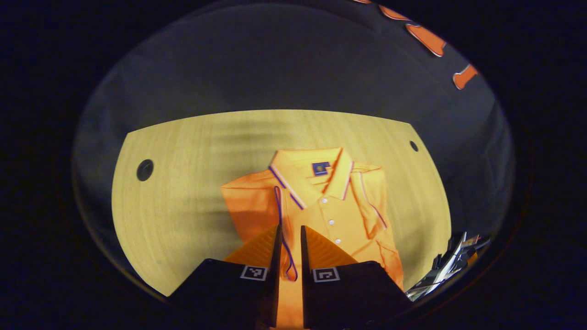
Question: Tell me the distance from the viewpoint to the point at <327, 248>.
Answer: That's 0.097 m.

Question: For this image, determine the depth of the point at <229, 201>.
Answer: 0.232 m, roughly.

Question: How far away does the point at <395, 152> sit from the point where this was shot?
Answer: Maybe 0.394 m.

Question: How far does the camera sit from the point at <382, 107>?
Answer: 0.398 m from the camera.

